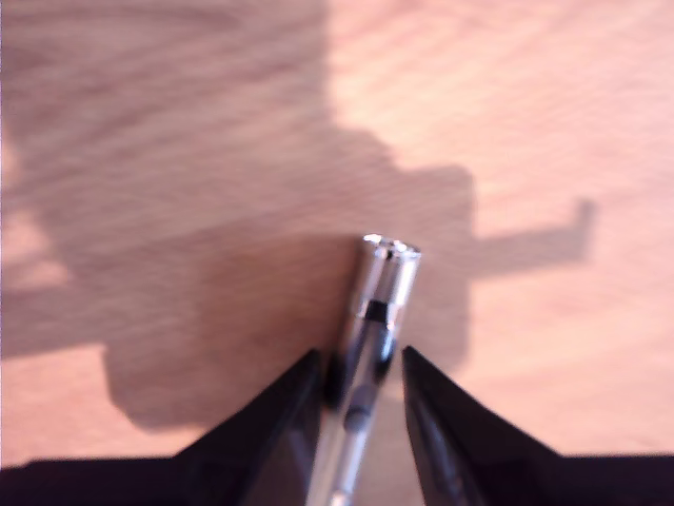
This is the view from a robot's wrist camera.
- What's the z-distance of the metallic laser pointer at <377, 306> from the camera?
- The depth is 0.134 meters.
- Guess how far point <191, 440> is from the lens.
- Somewhere near 0.151 meters.
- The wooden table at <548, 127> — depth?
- Roughly 0.141 meters.
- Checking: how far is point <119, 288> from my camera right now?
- Looks like 0.135 meters.
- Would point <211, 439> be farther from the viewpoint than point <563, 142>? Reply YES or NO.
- NO.
